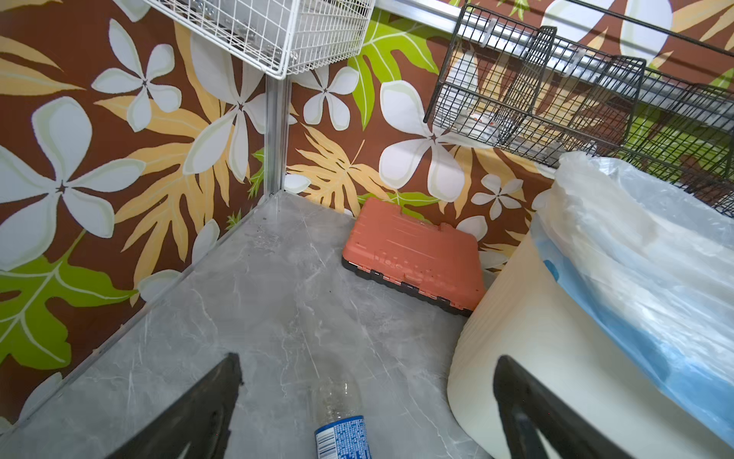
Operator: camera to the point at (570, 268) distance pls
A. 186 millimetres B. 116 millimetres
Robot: A
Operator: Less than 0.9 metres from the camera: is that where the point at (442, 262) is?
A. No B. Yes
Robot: B
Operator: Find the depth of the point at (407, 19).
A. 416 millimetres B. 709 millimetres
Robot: A
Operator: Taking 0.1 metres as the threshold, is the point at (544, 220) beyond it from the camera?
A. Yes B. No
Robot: A
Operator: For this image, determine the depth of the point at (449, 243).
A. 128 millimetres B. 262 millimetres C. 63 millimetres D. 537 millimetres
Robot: D
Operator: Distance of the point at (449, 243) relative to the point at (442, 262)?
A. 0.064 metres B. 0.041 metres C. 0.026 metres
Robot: A
